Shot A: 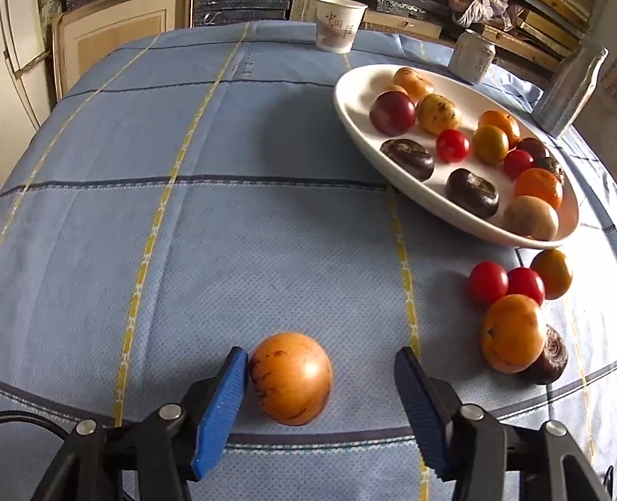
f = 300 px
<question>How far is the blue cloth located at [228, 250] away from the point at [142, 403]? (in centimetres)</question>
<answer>Approx. 9.9 cm</answer>
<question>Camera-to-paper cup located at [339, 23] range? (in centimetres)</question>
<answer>Approx. 33.4 cm</answer>
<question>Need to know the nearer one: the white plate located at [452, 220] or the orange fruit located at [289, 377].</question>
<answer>The orange fruit</answer>
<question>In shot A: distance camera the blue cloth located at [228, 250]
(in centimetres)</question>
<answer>Approx. 17.3 cm</answer>
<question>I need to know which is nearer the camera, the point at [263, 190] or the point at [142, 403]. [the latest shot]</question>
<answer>The point at [142, 403]</answer>
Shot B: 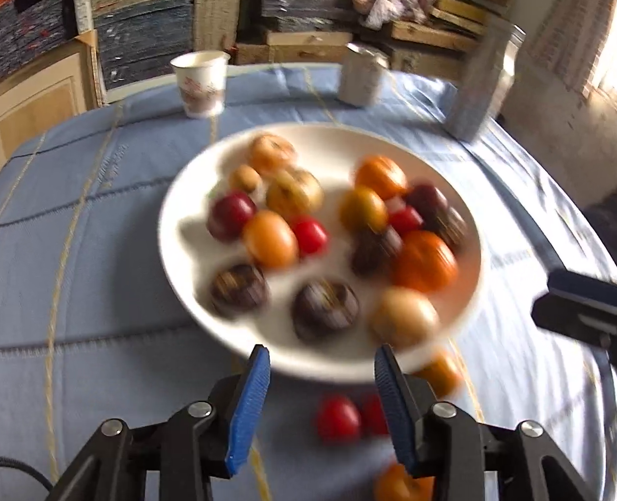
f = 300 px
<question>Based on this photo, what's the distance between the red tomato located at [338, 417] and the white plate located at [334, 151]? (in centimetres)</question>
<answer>Approx. 25.0 cm</answer>
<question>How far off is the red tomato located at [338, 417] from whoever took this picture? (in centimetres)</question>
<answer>Approx. 14.4 cm</answer>
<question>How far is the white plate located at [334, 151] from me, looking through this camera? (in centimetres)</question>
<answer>Approx. 30.3 cm</answer>
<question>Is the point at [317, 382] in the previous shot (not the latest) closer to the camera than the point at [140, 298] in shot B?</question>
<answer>Yep</answer>
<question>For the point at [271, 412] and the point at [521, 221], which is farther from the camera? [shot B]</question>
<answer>The point at [521, 221]</answer>
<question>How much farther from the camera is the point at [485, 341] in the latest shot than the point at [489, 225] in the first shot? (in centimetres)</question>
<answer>4.8 cm</answer>
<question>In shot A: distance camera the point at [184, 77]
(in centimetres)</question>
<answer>Approx. 29.6 cm</answer>
